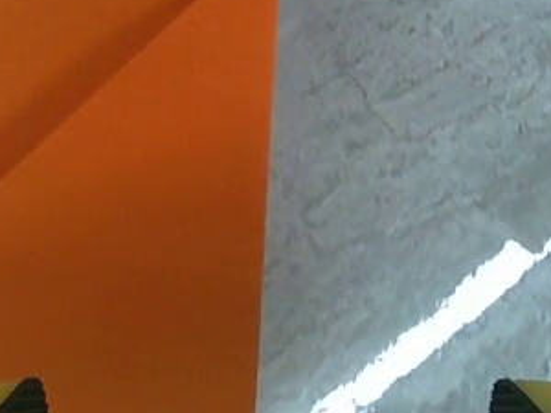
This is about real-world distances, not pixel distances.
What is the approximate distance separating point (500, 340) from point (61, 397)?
95mm

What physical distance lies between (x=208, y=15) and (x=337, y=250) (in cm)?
7.0

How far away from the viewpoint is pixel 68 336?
0.12 m

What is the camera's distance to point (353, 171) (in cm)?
15.5

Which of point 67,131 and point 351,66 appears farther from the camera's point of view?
point 351,66

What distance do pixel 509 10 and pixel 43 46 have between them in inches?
4.18

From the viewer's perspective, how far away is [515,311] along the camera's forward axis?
16.4cm

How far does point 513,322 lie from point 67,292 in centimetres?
10.0

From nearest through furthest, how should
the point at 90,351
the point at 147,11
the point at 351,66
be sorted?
the point at 147,11, the point at 90,351, the point at 351,66

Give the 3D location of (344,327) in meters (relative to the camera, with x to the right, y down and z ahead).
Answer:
(0.015, 0.026, 0.157)

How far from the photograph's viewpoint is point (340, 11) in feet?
0.50

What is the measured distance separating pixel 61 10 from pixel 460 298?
105mm

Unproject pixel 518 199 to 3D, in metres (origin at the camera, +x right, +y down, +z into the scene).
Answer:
(0.055, -0.002, 0.163)

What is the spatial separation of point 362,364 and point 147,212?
68 mm

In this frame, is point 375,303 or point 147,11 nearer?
point 147,11

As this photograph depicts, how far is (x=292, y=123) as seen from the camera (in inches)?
5.99

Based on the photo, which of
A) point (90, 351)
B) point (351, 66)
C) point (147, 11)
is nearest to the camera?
point (147, 11)

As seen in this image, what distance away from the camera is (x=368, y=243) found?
0.514 ft

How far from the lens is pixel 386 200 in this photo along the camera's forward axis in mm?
157

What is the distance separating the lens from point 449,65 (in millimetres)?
158

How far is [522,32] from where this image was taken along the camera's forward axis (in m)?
0.16

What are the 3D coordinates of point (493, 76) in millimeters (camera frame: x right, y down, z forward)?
(49, -29, 161)

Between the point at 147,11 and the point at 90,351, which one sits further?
the point at 90,351
